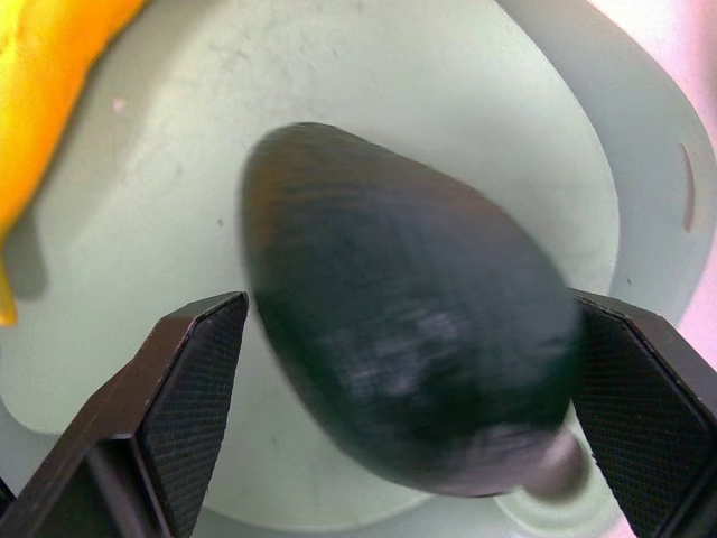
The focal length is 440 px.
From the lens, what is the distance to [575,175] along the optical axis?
12.4 cm

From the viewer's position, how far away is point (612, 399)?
7.6cm

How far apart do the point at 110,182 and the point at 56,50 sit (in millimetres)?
36

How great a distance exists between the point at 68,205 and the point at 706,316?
185 mm

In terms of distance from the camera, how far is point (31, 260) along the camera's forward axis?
130 millimetres

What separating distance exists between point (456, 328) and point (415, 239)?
16mm

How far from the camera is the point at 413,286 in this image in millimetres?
68

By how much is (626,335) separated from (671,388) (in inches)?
0.44

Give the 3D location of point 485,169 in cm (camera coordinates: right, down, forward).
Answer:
(3.8, -2.8, 12.5)

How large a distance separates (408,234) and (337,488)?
78 millimetres

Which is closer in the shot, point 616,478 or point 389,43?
point 616,478

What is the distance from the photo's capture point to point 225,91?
5.21 inches

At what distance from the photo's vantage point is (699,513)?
6.2cm

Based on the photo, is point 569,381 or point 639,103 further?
point 639,103

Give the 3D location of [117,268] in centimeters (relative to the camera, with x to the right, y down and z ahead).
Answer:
(-6.9, 0.0, 12.9)

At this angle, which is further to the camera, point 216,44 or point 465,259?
point 216,44

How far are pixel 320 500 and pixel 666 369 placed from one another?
0.088 meters

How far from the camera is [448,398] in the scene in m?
0.066

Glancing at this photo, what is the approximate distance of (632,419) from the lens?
0.233ft

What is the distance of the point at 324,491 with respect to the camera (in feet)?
0.378

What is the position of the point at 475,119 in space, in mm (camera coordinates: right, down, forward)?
(35, -43, 127)
